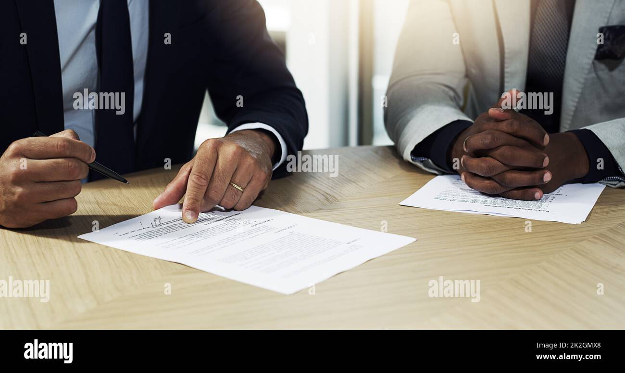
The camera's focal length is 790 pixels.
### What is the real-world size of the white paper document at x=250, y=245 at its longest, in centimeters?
31.4 cm

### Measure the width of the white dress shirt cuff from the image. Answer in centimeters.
6.5 cm

